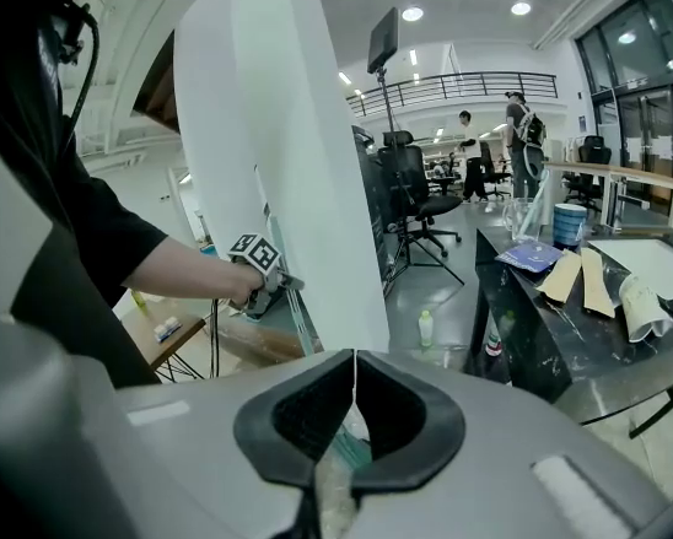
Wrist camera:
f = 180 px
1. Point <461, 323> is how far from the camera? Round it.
82 cm
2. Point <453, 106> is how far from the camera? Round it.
348 cm
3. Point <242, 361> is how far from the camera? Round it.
109 cm
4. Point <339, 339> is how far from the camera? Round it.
64 cm
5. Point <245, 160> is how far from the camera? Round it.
117 cm
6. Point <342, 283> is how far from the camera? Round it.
51 cm
